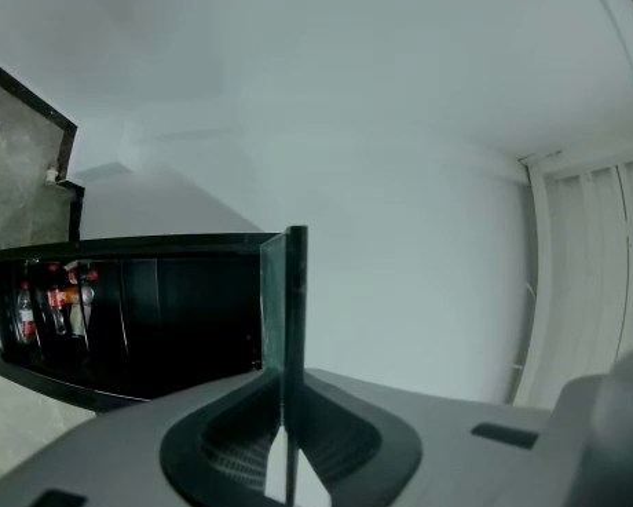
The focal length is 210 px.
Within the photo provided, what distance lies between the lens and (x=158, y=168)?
66.7 centimetres

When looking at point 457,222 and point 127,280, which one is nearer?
point 127,280

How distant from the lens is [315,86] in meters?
0.729

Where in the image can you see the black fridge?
(142, 307)

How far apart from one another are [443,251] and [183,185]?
3.854 ft

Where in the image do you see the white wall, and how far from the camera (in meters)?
[395,128], 0.889 meters

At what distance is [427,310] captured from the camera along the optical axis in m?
0.915

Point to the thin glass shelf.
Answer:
[292,334]

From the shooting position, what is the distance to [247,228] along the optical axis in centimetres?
74.5

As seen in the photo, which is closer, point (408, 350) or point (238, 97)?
point (238, 97)

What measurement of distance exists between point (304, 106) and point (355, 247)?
2.027 ft

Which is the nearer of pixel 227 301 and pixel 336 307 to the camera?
pixel 227 301

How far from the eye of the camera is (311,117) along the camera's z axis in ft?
2.622

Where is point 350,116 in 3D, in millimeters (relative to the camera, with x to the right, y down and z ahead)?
(157, -587, 823)

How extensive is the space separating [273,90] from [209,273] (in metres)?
0.755

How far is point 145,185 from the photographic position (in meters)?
0.655

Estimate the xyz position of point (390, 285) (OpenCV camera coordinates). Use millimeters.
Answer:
(315, 134, 869)

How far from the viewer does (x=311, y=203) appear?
803mm

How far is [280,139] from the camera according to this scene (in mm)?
775

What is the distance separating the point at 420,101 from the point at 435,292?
88.2cm
